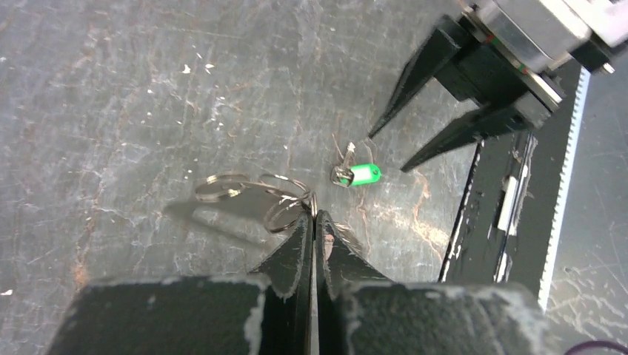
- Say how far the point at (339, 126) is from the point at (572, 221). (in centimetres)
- 31.0 centimetres
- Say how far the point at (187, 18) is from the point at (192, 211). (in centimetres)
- 22.7 centimetres
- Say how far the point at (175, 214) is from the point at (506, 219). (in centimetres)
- 37.0 centimetres
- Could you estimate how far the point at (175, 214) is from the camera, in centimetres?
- 31.8 centimetres
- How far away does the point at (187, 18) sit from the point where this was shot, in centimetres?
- 37.1 centimetres
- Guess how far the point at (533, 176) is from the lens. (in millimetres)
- 396 millimetres
